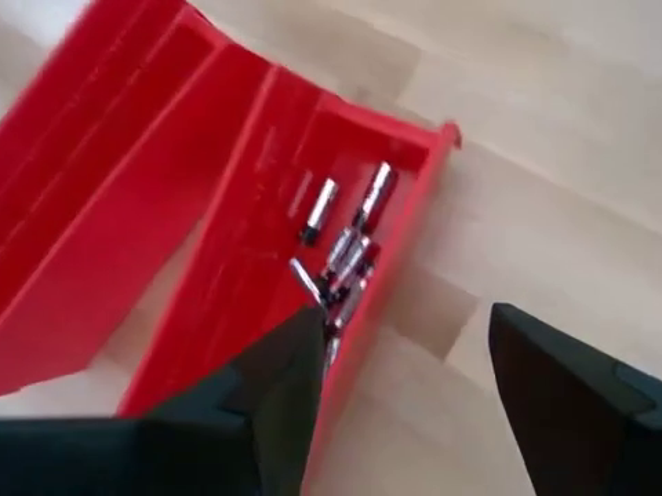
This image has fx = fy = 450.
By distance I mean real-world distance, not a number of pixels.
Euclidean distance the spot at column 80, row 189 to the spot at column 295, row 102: 193 mm
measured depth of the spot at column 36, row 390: 391 mm
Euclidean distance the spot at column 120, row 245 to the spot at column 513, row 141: 271 mm
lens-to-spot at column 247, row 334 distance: 321 mm
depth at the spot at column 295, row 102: 269 mm
